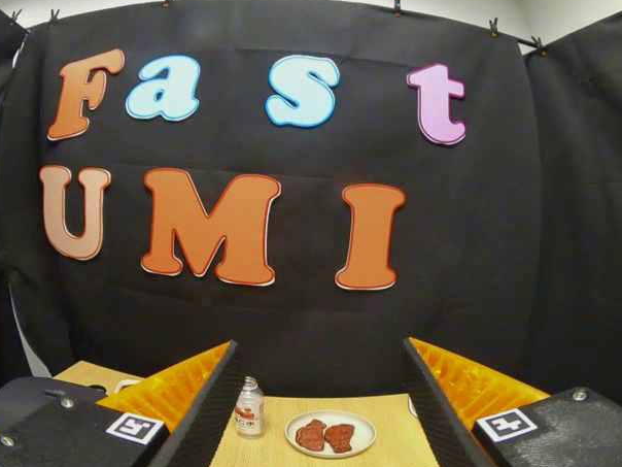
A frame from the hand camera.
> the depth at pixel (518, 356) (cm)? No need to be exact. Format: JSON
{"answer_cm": 84}
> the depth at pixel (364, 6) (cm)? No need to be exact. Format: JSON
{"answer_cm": 84}
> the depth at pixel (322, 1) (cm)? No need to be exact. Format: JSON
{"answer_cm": 83}
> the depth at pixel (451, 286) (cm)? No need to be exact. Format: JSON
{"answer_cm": 82}
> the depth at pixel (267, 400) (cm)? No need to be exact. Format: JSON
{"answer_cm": 74}
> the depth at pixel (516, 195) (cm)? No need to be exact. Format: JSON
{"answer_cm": 84}
